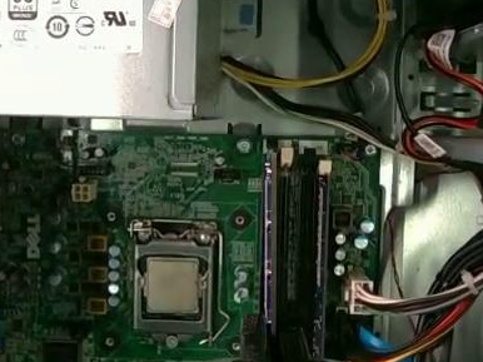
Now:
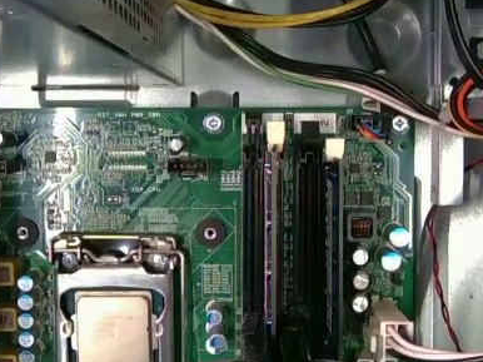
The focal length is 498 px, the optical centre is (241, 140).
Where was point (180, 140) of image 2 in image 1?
[223, 157]
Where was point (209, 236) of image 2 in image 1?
[239, 222]
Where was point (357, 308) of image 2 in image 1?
[337, 273]
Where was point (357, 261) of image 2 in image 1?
[338, 241]
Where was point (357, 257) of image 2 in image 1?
[338, 239]
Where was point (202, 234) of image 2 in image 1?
[234, 221]
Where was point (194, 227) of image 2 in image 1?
[229, 215]
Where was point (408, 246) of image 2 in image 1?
[373, 232]
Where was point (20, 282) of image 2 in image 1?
[111, 249]
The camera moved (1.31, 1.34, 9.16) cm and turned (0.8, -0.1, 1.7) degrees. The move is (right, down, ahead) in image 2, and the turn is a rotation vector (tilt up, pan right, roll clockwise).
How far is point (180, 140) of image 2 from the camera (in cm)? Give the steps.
Match in image 1: (223, 157)
Lens distortion: small
Corrected for the turn = (223, 157) rotated by (-0.8, 0.1, -1.7) degrees = (224, 164)
Disparity in x = 224 − 180 = 44 px
Pixels from centre = 224 − 241 = -17 px
Depth = (focal length × move right − pixels from centre × move ahead) ÷ disparity = (498 × 1.31 − (-17) × 9.16) ÷ 44 = (652.38 − (-155.72)) ÷ 44 = 808.1 ÷ 44 = 18.4 cm
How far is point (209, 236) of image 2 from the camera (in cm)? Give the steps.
Match in image 1: (239, 222)
Lens distortion: small
Corrected for the turn = (239, 222) rotated by (-0.8, 0.1, -1.7) degrees = (242, 229)
Disparity in x = 242 − 209 = 33 px
Pixels from centre = 242 − 241 = 1 px
Depth = (focal length × move right − pixels from centre × move ahead) ÷ disparity = (498 × 1.31 − 1 × 9.16) ÷ 33 = (652.38 − 9.16) ÷ 33 = 643.22 ÷ 33 = 19.5 cm
